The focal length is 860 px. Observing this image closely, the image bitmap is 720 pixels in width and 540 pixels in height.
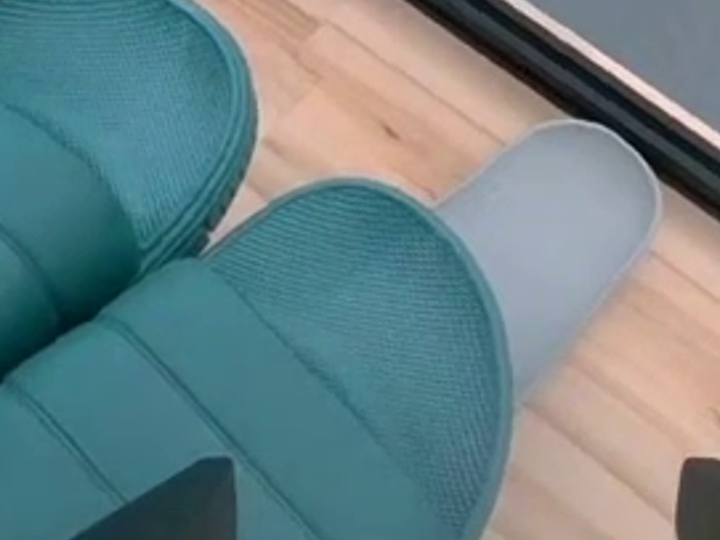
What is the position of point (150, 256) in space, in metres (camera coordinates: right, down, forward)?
(-0.051, -0.003, 0.216)

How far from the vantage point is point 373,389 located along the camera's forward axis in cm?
19.5

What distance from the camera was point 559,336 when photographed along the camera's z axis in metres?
0.37

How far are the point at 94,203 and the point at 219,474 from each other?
118 mm

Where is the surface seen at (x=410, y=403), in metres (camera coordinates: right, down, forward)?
(0.012, 0.031, 0.195)

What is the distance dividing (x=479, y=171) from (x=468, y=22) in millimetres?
91

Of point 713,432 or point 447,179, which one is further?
point 447,179

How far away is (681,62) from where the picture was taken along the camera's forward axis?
1442 mm

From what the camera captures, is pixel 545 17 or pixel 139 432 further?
pixel 545 17

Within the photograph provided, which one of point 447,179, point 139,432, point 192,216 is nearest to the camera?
point 139,432

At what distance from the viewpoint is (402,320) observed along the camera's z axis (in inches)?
8.01

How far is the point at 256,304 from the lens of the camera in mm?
200

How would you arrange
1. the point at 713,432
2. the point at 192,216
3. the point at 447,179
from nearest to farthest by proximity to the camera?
the point at 192,216, the point at 713,432, the point at 447,179

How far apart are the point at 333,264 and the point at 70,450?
0.07 m

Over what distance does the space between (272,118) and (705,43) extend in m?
1.24

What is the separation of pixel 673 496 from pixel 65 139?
286 millimetres

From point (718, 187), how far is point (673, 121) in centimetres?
4.0

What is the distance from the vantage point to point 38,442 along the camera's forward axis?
6.49 inches

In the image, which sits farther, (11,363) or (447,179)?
(447,179)

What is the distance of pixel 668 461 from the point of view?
370mm

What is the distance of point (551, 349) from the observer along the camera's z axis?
364mm

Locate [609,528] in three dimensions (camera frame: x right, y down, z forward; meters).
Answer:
(0.108, 0.111, 0.360)

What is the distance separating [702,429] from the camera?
0.38m
